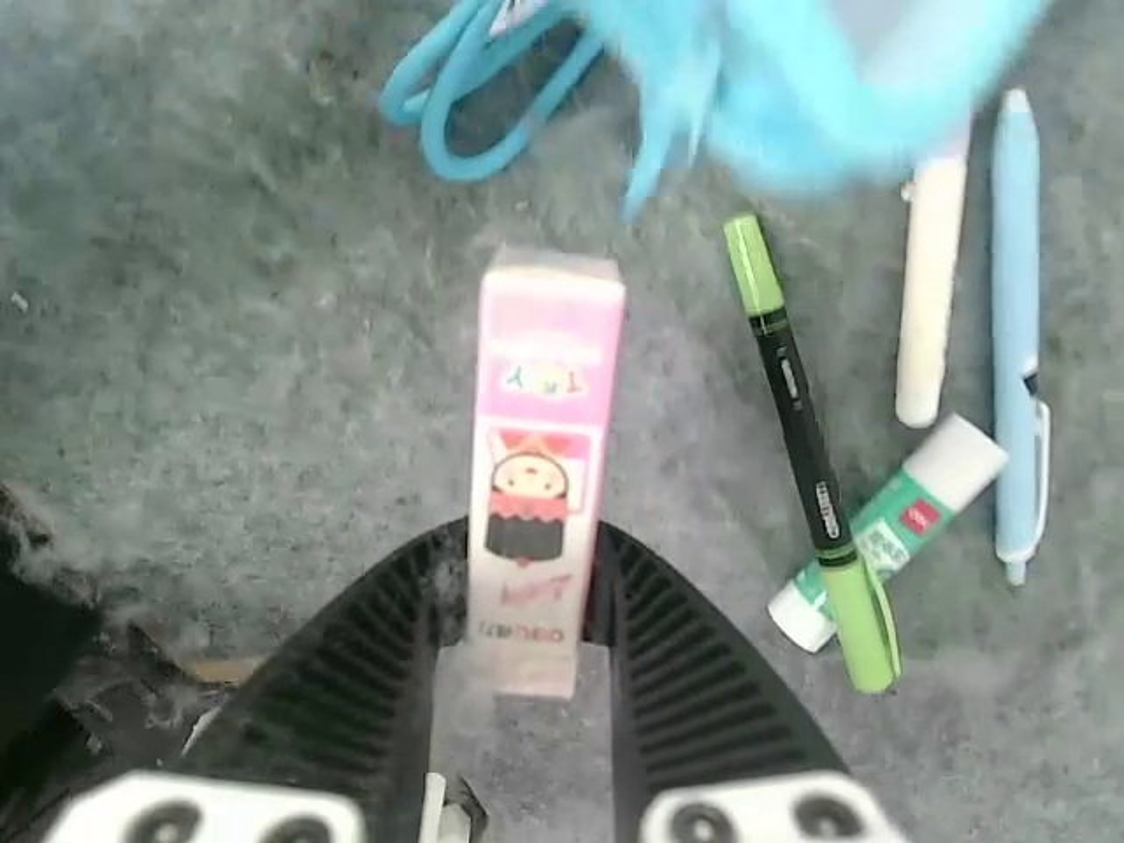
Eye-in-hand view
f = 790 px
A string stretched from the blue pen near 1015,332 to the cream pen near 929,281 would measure three centimetres.
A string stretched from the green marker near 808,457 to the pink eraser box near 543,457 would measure thirteen centimetres.
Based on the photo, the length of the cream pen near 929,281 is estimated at seven centimetres.
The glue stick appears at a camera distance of twenty-three centimetres.
